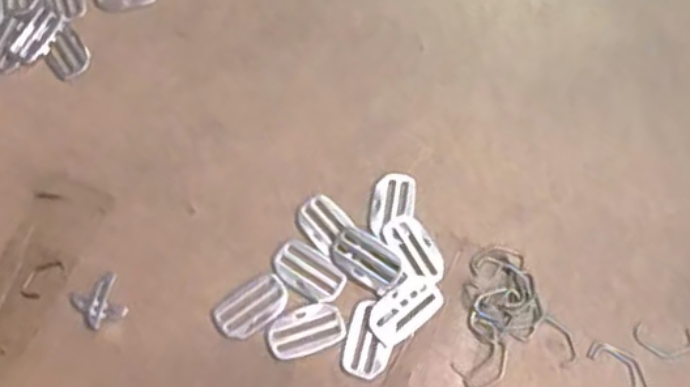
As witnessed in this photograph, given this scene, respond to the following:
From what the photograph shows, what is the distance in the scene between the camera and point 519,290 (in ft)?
1.562

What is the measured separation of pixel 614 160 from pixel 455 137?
103 millimetres

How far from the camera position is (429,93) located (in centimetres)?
52.1

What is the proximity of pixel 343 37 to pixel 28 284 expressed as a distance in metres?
0.259

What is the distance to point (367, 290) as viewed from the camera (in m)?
0.478

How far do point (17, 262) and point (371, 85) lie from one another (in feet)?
0.826

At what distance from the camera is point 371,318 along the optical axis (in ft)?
1.546

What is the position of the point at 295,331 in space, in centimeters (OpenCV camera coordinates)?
(-2.9, 8.2, 47.0)

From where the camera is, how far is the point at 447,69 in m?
0.526

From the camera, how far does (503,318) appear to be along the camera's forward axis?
471 millimetres

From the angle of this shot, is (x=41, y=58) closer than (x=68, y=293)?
No

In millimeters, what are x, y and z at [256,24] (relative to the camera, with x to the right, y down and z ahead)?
(-61, -117, 541)

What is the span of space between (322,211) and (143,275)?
0.385ft

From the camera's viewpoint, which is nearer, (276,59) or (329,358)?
(329,358)

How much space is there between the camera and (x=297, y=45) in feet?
1.758

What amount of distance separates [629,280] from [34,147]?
38.7 centimetres

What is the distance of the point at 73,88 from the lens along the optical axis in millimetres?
532

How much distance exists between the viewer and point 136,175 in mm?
506

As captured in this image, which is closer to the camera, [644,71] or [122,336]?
[122,336]

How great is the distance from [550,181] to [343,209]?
0.134m

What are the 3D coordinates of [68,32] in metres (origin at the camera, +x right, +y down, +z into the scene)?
(-0.192, -0.112, 0.545)
